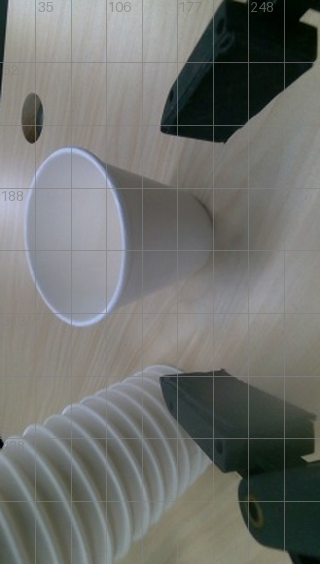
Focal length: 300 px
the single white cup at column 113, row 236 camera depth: 8.2 in
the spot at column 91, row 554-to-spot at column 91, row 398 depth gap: 2.5 in
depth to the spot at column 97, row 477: 6.0 in
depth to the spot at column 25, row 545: 4.9 in
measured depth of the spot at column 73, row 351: 13.2 in
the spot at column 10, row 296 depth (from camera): 16.8 in
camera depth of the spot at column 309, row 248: 6.4 in
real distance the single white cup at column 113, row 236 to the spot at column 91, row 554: 6.8 in
